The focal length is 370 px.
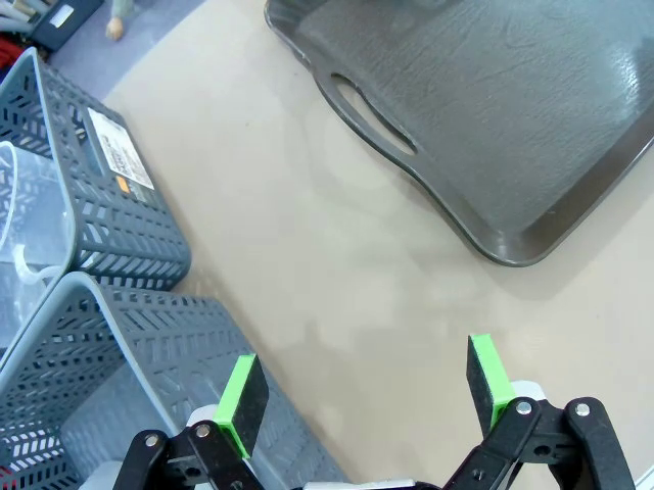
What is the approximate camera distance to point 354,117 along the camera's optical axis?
220mm

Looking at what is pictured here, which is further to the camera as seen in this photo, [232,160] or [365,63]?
[232,160]

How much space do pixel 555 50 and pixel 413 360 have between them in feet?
0.855

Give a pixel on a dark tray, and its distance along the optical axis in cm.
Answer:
(511, 123), 22.8 cm

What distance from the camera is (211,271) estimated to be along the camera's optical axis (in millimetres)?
277

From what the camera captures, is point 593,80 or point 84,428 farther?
point 84,428

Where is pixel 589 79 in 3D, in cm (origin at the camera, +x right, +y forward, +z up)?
(20.0, 21.4, 13.3)

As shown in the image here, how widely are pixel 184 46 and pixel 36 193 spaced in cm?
20.3

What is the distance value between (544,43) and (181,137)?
0.314 m

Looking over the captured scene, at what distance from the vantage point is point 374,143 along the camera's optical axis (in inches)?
8.54

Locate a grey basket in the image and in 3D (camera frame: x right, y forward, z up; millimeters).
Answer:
(122, 215), at (-132, 210, 22)

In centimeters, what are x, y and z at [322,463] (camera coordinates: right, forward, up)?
(-0.5, 22.1, -14.3)

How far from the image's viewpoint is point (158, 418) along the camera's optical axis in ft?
0.886

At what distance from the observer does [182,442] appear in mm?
92

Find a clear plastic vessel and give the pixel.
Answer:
[24, 230]

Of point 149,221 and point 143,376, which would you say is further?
point 149,221

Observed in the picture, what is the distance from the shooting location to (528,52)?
0.227 m

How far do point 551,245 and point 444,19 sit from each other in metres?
0.193

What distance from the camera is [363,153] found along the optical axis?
257mm

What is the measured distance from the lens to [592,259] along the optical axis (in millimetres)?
211
